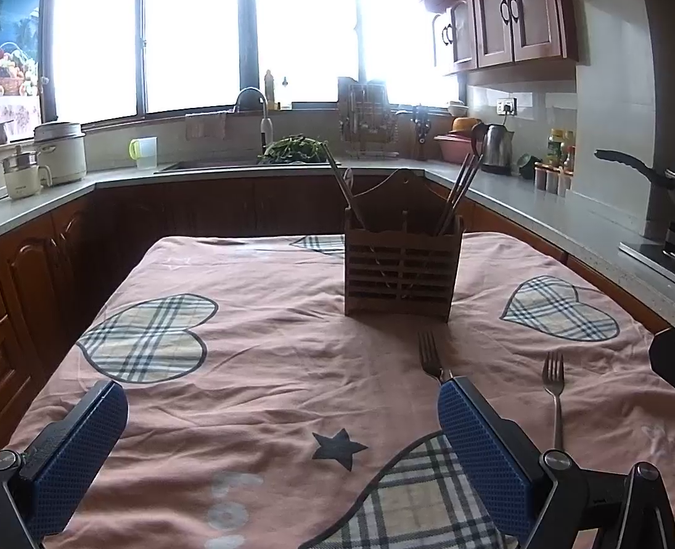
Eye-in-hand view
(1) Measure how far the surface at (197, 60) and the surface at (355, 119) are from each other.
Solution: About 1.04 m
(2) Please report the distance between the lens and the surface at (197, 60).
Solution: About 1.89 m
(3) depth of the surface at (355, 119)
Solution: About 1.77 m
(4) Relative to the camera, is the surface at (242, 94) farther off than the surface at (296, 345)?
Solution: Yes
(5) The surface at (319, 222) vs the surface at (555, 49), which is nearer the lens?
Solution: The surface at (555, 49)
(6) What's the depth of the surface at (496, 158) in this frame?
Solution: About 1.56 m
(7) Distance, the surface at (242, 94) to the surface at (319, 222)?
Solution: About 0.82 m
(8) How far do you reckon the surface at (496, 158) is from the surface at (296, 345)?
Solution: About 1.50 m
